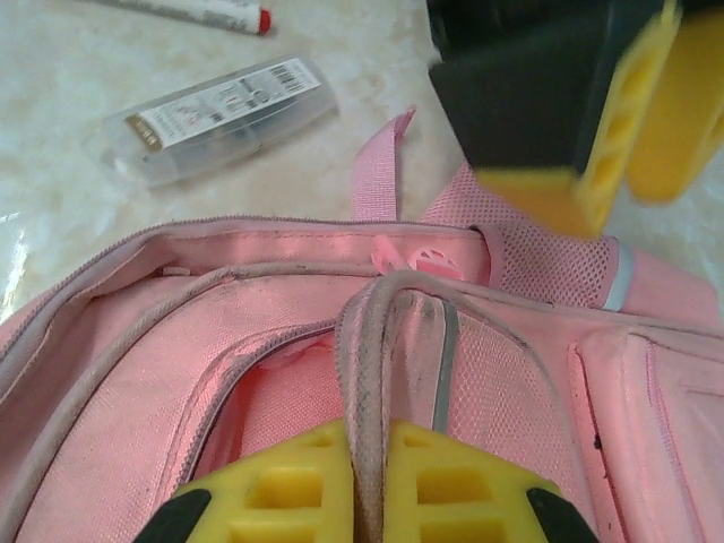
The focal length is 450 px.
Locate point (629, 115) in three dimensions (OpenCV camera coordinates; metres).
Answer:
(0.067, -0.040, 0.110)

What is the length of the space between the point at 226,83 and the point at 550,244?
7.68 inches

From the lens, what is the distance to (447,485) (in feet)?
0.24

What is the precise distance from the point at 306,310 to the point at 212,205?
108mm

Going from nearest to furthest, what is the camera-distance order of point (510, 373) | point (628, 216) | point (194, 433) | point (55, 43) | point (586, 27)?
point (586, 27)
point (194, 433)
point (510, 373)
point (55, 43)
point (628, 216)

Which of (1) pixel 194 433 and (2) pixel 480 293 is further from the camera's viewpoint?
(2) pixel 480 293

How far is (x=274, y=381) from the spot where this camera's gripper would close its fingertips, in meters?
0.06

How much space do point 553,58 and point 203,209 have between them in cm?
18.3

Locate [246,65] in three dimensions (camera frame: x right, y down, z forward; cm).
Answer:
(-7.4, -13.4, 28.0)

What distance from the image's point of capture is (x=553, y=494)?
6.3 centimetres

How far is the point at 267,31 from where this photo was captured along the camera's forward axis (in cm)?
29.1

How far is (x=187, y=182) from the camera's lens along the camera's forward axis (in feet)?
0.77

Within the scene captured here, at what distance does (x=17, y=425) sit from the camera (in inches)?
5.18

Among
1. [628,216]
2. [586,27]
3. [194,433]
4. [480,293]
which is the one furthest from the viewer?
[628,216]

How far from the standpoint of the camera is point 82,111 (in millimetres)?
232

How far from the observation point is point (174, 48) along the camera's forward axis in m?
0.27

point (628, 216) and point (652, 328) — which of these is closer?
point (652, 328)

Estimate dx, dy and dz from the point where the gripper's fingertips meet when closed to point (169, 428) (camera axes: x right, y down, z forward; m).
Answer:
(-0.056, 0.008, 0.033)

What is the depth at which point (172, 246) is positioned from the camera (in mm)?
164

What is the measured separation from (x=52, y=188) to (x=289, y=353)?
157 mm

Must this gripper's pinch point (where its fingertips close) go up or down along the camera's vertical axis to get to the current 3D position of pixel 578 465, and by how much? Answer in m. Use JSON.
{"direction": "down", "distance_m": 0.033}

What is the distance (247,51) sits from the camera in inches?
11.23

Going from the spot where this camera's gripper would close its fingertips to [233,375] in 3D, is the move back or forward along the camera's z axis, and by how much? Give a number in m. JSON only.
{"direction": "forward", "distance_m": 0.040}

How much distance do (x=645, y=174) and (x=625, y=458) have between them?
0.339 ft

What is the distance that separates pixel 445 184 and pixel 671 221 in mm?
209

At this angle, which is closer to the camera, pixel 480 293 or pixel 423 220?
pixel 480 293

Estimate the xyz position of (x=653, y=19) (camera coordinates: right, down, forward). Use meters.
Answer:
(0.064, -0.057, 0.097)
